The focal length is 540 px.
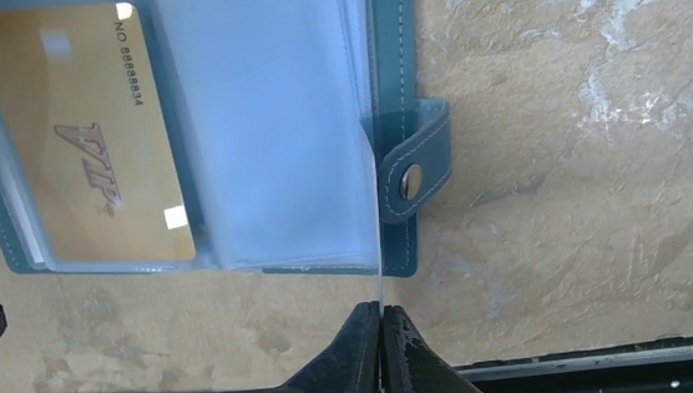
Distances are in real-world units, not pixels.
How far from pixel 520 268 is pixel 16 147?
178mm

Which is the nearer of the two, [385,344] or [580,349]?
[385,344]

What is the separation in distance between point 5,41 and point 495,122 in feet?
0.50

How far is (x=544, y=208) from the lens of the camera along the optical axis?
179mm

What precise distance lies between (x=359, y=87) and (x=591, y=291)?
0.361 feet

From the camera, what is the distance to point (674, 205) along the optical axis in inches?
6.70

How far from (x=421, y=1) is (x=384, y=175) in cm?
5.4

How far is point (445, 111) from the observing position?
6.39 inches

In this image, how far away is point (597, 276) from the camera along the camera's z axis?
0.608ft

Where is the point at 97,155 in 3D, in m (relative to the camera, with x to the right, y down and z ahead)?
(-0.081, -0.013, 0.186)

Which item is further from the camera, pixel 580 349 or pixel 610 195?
pixel 580 349

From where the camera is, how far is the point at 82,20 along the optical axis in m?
0.17

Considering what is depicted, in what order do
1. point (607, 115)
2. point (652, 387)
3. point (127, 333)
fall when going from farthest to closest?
point (127, 333), point (652, 387), point (607, 115)

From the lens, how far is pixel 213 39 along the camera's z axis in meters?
0.17

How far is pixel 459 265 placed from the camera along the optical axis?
193mm

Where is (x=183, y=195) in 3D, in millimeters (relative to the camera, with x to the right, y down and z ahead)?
(-54, 0, 187)

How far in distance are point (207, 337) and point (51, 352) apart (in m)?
0.08

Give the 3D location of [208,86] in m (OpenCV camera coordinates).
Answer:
(-0.042, -0.033, 0.171)

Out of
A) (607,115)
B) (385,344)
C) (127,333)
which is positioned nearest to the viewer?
(385,344)

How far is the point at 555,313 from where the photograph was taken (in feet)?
0.64

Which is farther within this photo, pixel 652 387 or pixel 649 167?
pixel 652 387

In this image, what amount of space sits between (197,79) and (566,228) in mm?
130

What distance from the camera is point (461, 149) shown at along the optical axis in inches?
6.94
